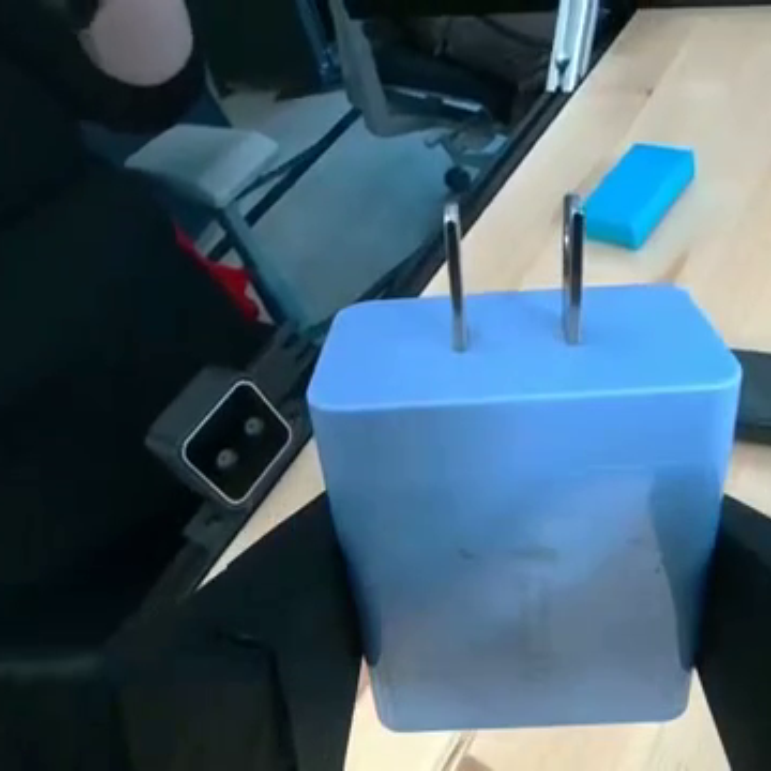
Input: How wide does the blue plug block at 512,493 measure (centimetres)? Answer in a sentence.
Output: The width across the blue plug block at 512,493 works out to 4.5 centimetres.
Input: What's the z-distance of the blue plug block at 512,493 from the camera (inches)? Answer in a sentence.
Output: The blue plug block at 512,493 has a depth from the camera of 3.1 inches.
